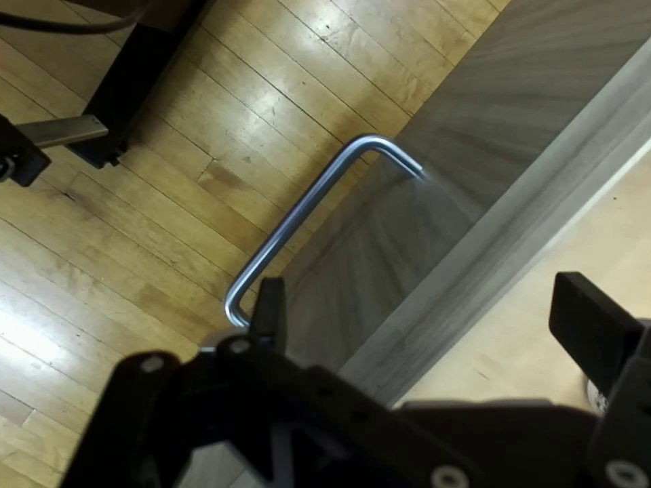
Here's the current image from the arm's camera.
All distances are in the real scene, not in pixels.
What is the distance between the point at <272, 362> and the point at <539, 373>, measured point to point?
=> 21.8 cm
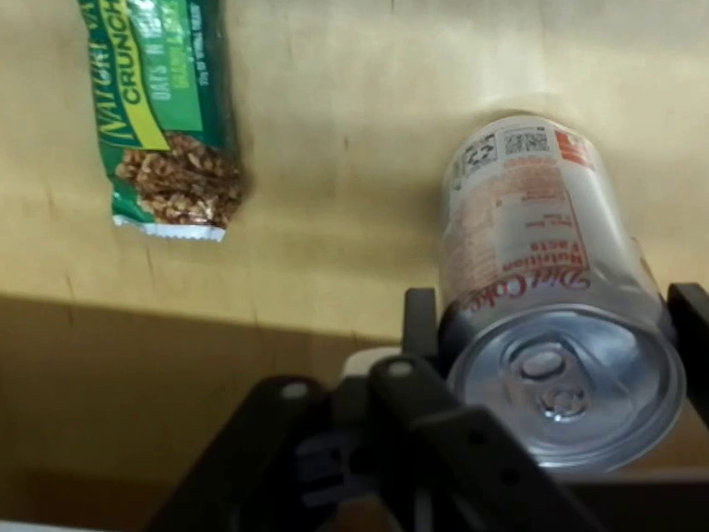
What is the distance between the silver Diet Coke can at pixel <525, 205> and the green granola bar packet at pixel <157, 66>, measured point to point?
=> 11.0 cm
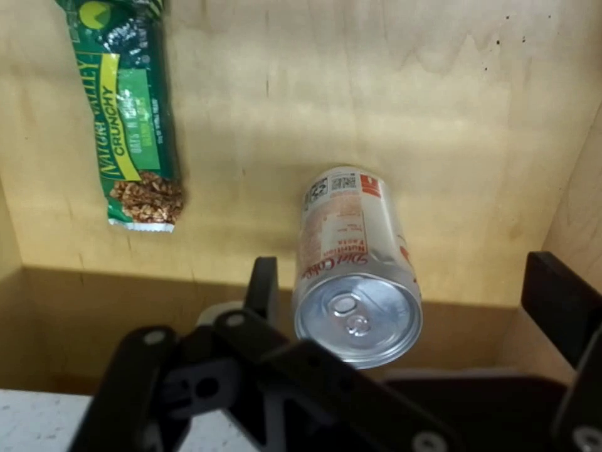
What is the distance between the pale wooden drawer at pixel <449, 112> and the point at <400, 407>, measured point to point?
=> 20.5 cm
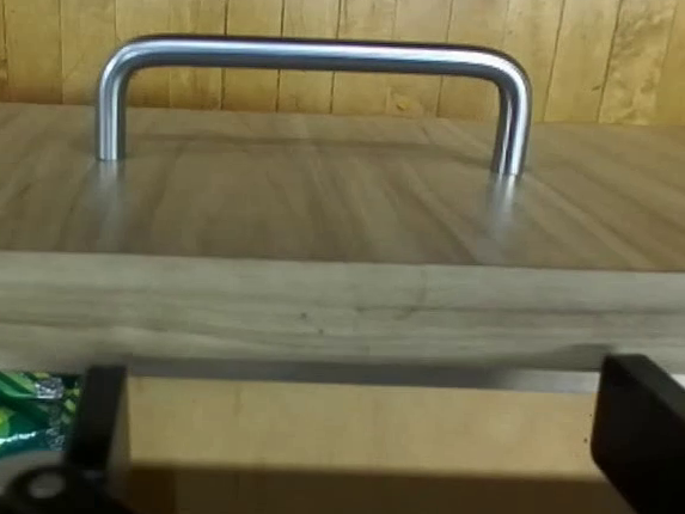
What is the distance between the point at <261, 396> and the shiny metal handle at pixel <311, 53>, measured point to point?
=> 10.3 cm
